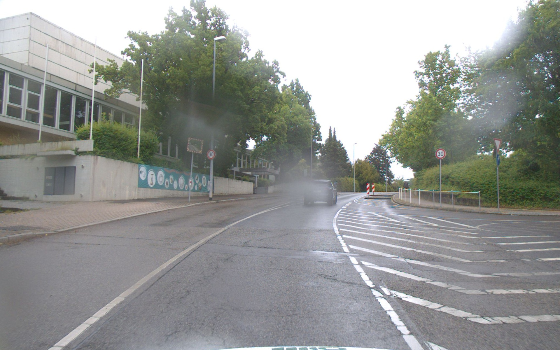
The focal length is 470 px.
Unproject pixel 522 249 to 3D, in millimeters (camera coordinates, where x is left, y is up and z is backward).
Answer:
(-5150, -1590, -10196)

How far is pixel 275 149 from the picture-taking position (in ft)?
198

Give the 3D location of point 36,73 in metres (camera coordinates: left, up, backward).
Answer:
(18.06, 6.85, -34.32)

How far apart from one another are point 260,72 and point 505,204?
19406mm

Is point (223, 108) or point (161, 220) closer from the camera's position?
point (161, 220)

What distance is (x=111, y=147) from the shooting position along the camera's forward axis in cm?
2734

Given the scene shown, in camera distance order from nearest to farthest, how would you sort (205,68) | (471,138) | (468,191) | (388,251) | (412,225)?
(388,251) → (412,225) → (468,191) → (205,68) → (471,138)

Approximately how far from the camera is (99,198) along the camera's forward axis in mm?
26417

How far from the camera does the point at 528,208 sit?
2515 cm

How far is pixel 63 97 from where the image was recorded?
3821cm

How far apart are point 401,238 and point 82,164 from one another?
2022cm

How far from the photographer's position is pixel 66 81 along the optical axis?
121 ft

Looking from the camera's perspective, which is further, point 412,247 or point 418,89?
point 418,89

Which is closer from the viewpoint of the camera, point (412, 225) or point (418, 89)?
point (412, 225)

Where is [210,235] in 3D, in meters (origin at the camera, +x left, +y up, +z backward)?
(1.92, -1.58, -12.27)

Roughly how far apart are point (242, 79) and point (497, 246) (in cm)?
2639

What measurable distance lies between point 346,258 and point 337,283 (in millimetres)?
2280

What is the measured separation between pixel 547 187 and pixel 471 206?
4.08 m

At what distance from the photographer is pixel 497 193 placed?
27723 millimetres

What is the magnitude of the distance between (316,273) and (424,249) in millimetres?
3518

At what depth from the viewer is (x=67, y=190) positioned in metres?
26.1

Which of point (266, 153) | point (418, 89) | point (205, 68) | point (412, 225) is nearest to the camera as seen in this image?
point (412, 225)

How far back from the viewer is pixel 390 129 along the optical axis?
7767 centimetres
